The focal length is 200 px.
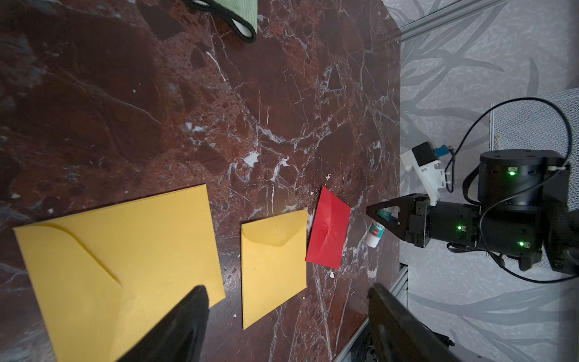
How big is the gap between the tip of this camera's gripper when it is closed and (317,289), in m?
0.258

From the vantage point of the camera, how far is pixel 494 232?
0.848 feet

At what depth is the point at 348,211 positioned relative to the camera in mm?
390

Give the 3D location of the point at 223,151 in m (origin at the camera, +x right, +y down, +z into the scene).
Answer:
(-0.065, -0.027, 0.202)

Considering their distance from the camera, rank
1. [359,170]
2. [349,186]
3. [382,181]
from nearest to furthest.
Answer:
1. [349,186]
2. [359,170]
3. [382,181]

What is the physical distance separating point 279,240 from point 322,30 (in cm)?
30.8

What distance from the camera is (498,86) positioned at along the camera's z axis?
0.542 m

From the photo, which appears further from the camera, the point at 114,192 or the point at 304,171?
the point at 304,171

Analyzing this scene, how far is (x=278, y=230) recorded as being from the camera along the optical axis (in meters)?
0.258

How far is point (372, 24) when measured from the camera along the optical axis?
1.521 feet

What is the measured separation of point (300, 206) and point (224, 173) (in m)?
0.126

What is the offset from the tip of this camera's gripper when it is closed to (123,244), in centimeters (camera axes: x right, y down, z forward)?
(-11.9, -0.7, 5.1)

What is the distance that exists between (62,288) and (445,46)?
899 millimetres

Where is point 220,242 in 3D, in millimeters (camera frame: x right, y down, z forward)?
(-67, 58, 202)

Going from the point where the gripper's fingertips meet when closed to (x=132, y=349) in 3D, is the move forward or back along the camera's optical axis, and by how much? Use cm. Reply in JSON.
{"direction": "back", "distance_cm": 3.3}

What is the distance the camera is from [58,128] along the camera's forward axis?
0.123m

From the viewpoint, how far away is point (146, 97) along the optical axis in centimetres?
15.6

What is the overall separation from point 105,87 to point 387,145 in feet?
1.883

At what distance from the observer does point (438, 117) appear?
63.4 cm

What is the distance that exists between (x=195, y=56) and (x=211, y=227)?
0.479 ft

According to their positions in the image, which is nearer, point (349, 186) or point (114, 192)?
point (114, 192)

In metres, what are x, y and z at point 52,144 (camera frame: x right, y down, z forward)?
(-0.142, -0.020, 0.122)

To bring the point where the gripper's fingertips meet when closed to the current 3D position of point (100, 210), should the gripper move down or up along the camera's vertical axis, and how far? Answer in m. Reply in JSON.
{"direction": "up", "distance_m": 0.031}

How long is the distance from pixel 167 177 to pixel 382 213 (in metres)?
0.348

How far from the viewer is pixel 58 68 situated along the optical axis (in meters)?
0.123

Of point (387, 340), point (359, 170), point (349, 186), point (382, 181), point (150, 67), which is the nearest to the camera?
point (387, 340)

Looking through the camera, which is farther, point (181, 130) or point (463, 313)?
point (463, 313)
